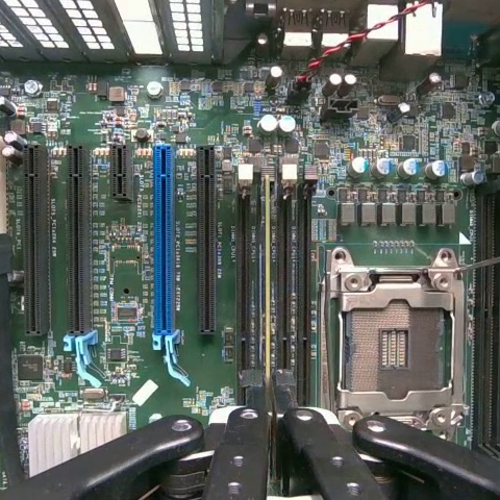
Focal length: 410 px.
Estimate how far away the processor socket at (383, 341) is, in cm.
22.0
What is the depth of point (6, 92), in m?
0.197
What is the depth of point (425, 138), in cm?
21.1
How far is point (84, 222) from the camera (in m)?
0.196
